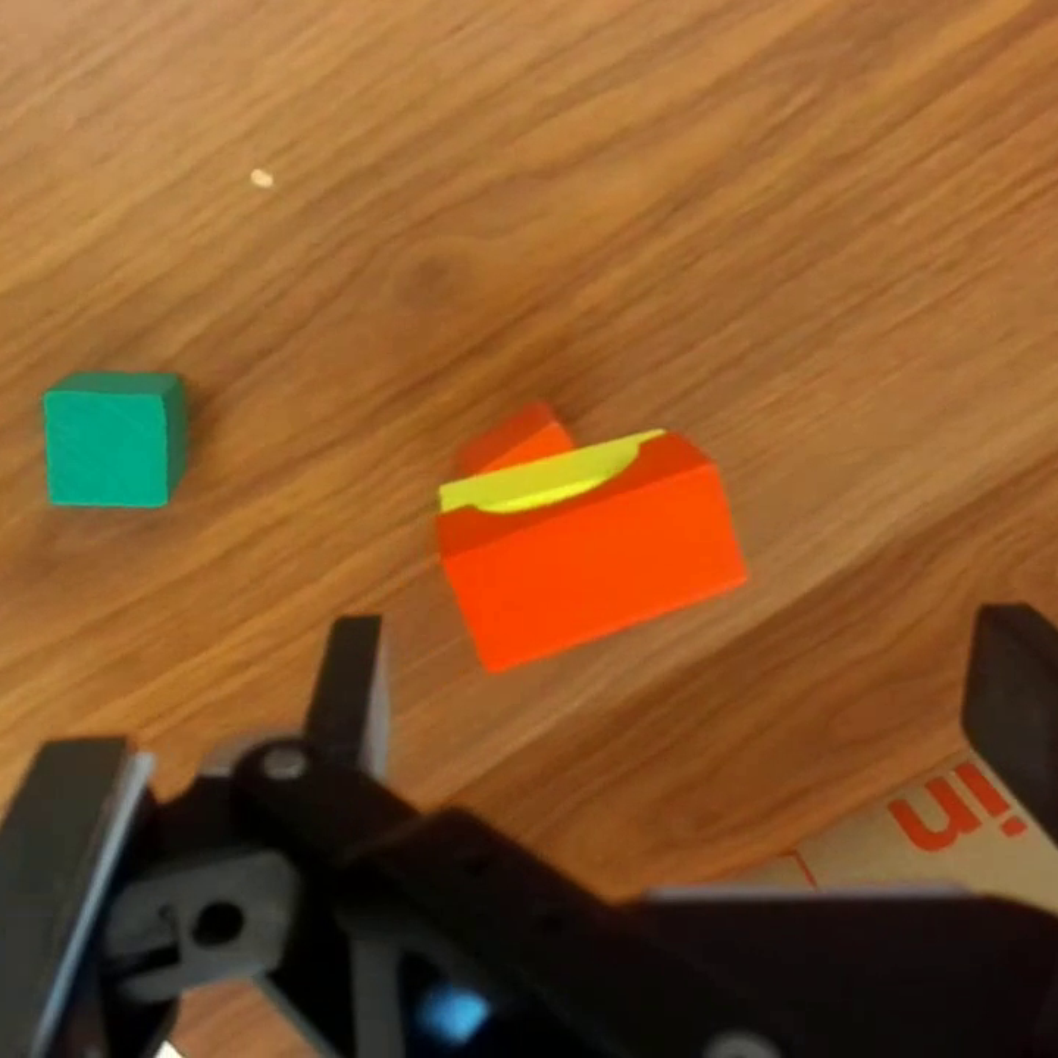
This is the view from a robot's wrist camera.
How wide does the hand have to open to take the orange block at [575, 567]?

2.9 centimetres

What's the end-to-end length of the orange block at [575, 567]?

5.9 centimetres

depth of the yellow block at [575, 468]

25.7 centimetres

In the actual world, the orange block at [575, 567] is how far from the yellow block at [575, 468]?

4.2 centimetres

